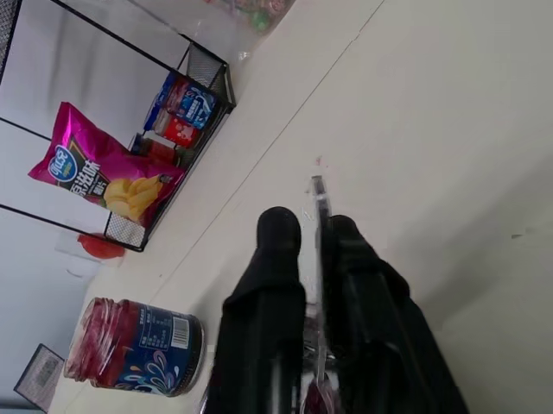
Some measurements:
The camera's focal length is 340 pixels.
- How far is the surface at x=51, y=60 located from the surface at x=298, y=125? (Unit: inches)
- around 23.5 inches
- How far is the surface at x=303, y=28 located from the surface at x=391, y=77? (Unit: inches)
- around 8.0 inches
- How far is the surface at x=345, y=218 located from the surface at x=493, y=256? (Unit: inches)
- around 2.4 inches
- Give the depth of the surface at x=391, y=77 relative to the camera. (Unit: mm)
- around 207 millimeters
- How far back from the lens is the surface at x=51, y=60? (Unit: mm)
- around 630 millimeters
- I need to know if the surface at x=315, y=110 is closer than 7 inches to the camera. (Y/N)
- N
